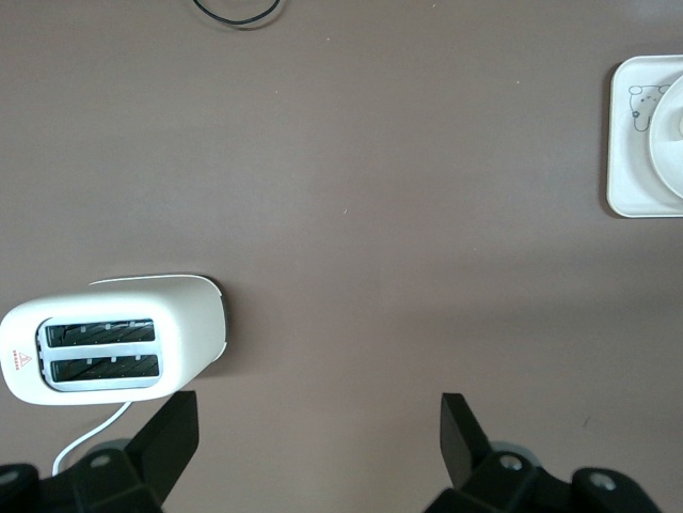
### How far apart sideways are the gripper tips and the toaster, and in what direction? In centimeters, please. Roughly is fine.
26 cm to the left.

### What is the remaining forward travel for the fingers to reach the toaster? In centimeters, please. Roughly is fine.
31 cm along the approach axis.

